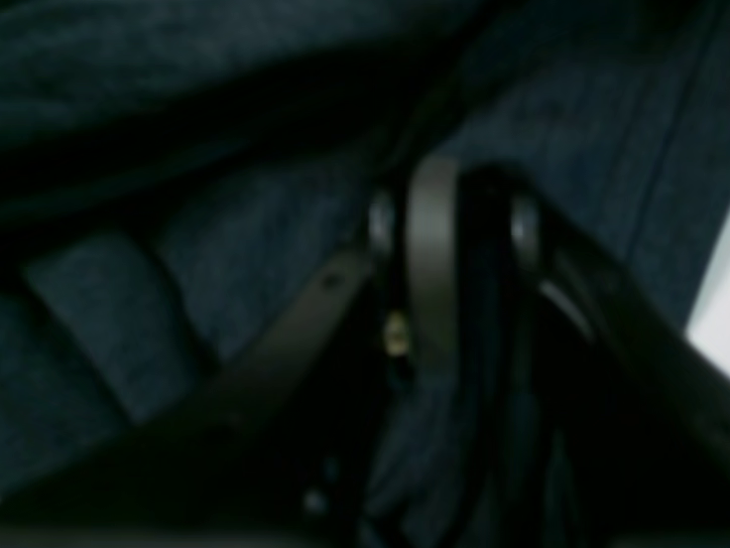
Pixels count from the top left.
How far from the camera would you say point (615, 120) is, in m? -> Roughly 0.11 m.
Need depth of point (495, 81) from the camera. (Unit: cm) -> Around 12 cm.
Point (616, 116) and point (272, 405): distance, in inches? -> Roughly 4 in.
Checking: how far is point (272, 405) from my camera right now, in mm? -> It's 65 mm away.
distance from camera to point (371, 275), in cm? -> I'd estimate 9 cm.
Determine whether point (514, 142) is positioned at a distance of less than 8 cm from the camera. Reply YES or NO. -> NO
